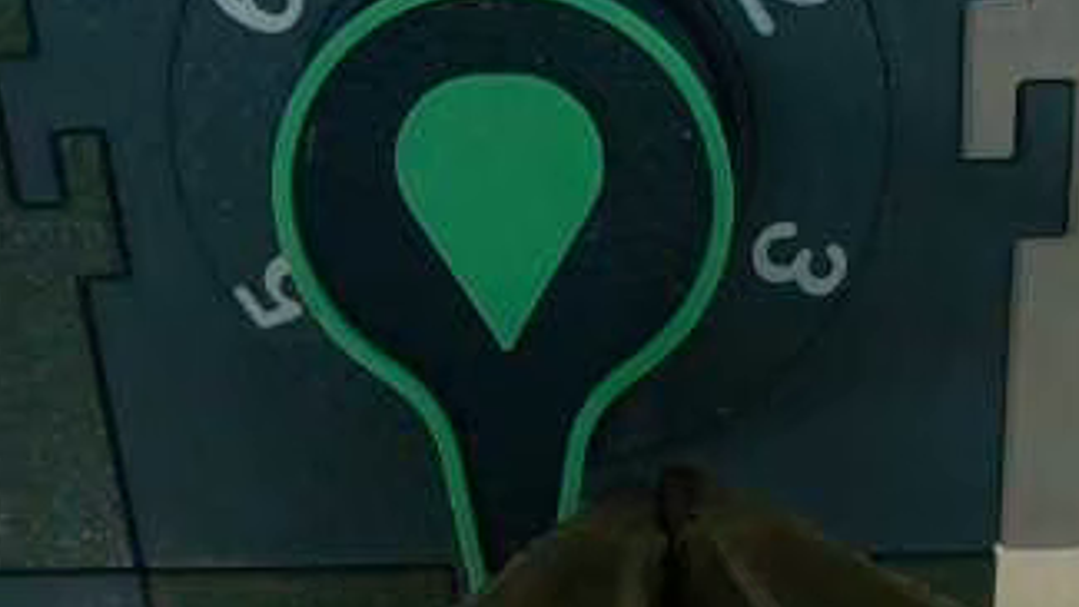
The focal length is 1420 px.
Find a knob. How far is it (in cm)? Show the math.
Location: (506, 220)
Opposite edges: (338, 344), (726, 120)
Size in pixels = sqrt((726 - 338)^2 + (344 - 120)^2) = 448 px
True size ≈ 4.1 cm
Distance = focal length * true size / size in pixels = 1420 * 4.1 / 448 = 13.0 cm
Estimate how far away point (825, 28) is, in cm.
13.9
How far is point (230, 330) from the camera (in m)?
0.155
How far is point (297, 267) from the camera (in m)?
0.128
